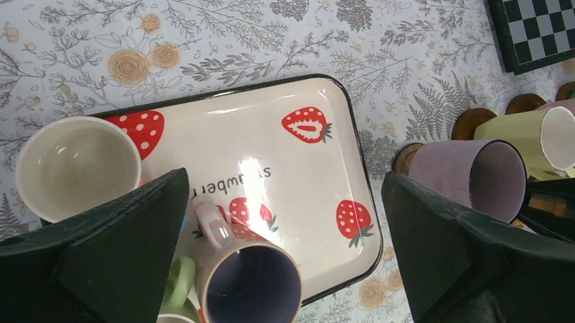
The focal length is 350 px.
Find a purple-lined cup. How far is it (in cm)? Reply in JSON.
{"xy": [491, 180], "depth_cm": 38.8}
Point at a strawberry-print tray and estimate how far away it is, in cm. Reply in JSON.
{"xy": [261, 138], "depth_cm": 41.7}
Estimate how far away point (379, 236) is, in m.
0.451
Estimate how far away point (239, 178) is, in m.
0.404
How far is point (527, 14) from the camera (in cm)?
58.4
